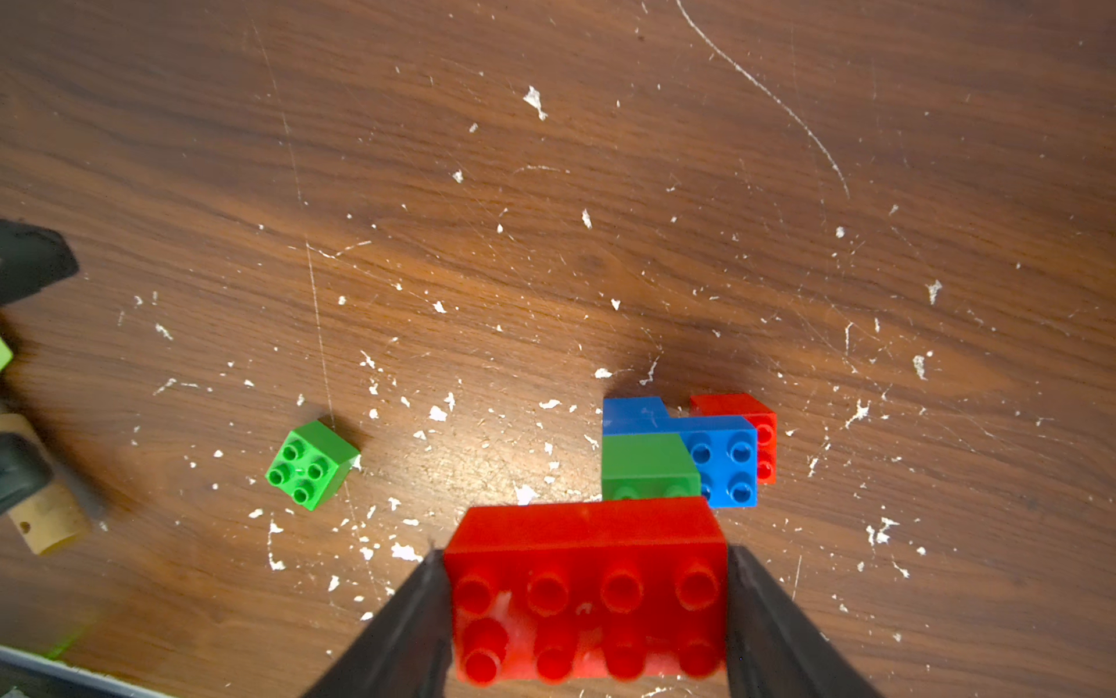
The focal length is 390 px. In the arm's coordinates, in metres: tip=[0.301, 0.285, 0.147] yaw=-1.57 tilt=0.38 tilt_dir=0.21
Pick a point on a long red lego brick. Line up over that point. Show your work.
Long red lego brick: pixel (586, 587)
Spot straight below the gripper: (579, 575)
Offset right in the image ~ 0.002 m
Offset up in the image ~ 0.005 m (measured in the arm's xy plane; from this camera angle, the point appears below the landing spot)
Image right, in the arm's axes = (cos(yaw), sin(yaw)) = (cos(-1.57), sin(-1.57)) = (0.001, -1.000)
Image up, in the arm's axes = (-sin(yaw), cos(yaw)) = (1.000, 0.001)
Move = offset right * image right + offset up * image up = 0.002 * (0.001, -1.000) + 0.005 * (1.000, 0.001) = (0.005, -0.002) m
Target = tip + move = (0.301, 0.285) + (0.005, -0.002) = (0.306, 0.283) m
Distance to move = sqrt(0.005**2 + (-0.002)**2) = 0.005 m
Lined up to begin with (within 0.02 m)? 0.005 < 0.02, so yes
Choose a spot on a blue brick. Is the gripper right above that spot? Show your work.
Blue brick: pixel (718, 440)
Spot straight below the gripper: (579, 575)
Offset right in the image ~ 0.051 m
Offset up in the image ~ 0.012 m
Image right, in the arm's axes = (cos(yaw), sin(yaw)) = (cos(-1.57), sin(-1.57)) = (0.001, -1.000)
Image up, in the arm's axes = (-sin(yaw), cos(yaw)) = (1.000, 0.001)
Move = offset right * image right + offset up * image up = 0.051 * (0.001, -1.000) + 0.012 * (1.000, 0.001) = (0.012, -0.051) m
Target = tip + move = (0.301, 0.285) + (0.012, -0.051) = (0.313, 0.234) m
Distance to move = sqrt(0.012**2 + (-0.051)**2) = 0.052 m
Lined up (within 0.02 m)? 0.052 >= 0.02, so no
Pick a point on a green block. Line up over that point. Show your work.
Green block: pixel (315, 459)
Spot straight below the gripper: (579, 575)
Offset right in the image ~ -0.153 m
Offset up in the image ~ -0.016 m (measured in the arm's xy plane; from this camera angle, the point appears above the landing spot)
Image right, in the arm's axes = (cos(yaw), sin(yaw)) = (cos(-1.57), sin(-1.57)) = (0.001, -1.000)
Image up, in the arm's axes = (-sin(yaw), cos(yaw)) = (1.000, 0.001)
Move = offset right * image right + offset up * image up = -0.153 * (0.001, -1.000) + (-0.016) * (1.000, 0.001) = (-0.016, 0.153) m
Target = tip + move = (0.301, 0.285) + (-0.016, 0.153) = (0.285, 0.438) m
Distance to move = sqrt((-0.016)**2 + 0.153**2) = 0.154 m
Lined up to begin with (within 0.02 m)? 0.154 >= 0.02, so no
